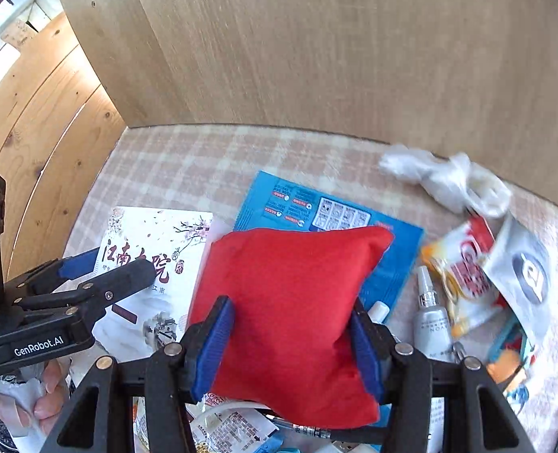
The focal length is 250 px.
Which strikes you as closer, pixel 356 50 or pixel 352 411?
pixel 352 411

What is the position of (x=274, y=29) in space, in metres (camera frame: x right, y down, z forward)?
(-0.005, -0.138, 0.132)

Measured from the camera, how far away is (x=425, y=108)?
132 millimetres

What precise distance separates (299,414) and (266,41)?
22.5 centimetres

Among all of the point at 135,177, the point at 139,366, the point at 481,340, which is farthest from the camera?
the point at 135,177

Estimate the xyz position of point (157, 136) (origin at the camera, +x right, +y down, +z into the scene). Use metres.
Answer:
(-0.147, -0.110, 0.261)

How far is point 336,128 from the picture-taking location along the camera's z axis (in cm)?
18.6

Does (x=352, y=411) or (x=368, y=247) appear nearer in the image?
(x=352, y=411)

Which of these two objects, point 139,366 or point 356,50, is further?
point 356,50

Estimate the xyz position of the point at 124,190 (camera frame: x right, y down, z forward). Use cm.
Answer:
(-18.0, -4.4, 24.5)

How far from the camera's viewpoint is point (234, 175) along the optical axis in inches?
7.56

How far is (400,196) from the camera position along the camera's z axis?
0.14m

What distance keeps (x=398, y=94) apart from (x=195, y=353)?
18.3cm

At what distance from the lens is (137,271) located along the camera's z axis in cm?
13.7

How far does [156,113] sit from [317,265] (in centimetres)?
28.8

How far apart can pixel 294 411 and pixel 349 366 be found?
3.2 centimetres

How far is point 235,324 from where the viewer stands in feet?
0.37

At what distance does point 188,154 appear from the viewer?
0.22 metres

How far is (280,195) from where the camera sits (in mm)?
171

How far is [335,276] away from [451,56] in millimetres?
145

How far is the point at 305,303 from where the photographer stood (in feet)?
0.34

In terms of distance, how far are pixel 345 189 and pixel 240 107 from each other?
0.13 meters

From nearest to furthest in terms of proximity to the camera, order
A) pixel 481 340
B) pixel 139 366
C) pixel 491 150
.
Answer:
pixel 139 366 → pixel 481 340 → pixel 491 150
